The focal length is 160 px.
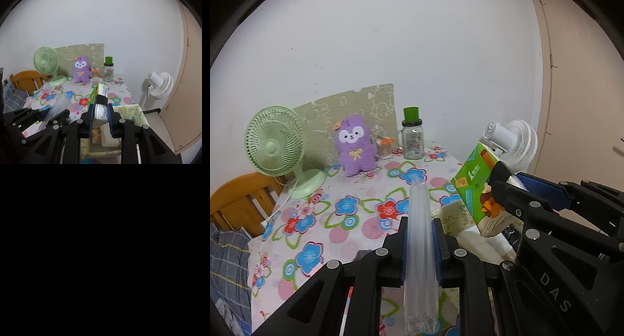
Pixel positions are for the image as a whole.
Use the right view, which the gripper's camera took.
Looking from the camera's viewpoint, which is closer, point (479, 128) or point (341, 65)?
point (341, 65)

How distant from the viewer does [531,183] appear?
0.105 m

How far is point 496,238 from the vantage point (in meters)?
0.247

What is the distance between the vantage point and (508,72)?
0.643m

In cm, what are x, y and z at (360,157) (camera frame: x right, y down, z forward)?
(-19.2, -7.8, 50.3)

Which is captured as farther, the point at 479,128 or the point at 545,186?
the point at 479,128

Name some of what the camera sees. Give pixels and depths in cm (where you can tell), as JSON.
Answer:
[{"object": "glass jar", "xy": [413, 142]}, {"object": "green fan", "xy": [275, 152]}, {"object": "purple plush toy", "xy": [355, 147], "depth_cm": 49.3}]

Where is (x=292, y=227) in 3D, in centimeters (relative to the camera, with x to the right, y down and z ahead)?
(-35.2, 13.0, 32.7)

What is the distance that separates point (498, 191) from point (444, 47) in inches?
27.35

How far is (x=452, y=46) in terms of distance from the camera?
50.1cm

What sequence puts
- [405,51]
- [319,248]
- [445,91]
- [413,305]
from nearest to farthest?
[413,305] < [319,248] < [405,51] < [445,91]

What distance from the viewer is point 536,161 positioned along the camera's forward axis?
100.6cm

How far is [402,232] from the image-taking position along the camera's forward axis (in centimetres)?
9.6

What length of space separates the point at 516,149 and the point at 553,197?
0.682 m

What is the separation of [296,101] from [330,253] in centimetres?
54.7

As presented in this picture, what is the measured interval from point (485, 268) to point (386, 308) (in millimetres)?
220

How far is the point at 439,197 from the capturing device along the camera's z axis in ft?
1.333

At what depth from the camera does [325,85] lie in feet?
1.424
